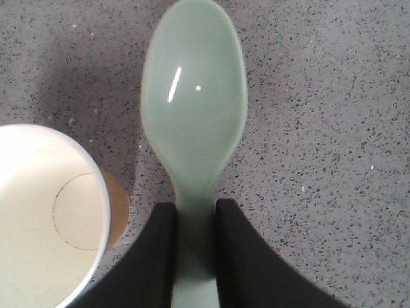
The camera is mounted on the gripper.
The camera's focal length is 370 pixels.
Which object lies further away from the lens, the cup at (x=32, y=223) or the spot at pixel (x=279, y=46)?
The spot at pixel (x=279, y=46).

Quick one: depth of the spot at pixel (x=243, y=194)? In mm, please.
291 mm.

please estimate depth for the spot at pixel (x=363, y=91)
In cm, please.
30.2 cm.

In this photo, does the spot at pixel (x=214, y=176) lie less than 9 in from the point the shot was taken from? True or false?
True.

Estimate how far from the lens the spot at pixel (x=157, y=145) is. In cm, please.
12.9 cm.

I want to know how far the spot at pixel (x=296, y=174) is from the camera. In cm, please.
29.3 cm.

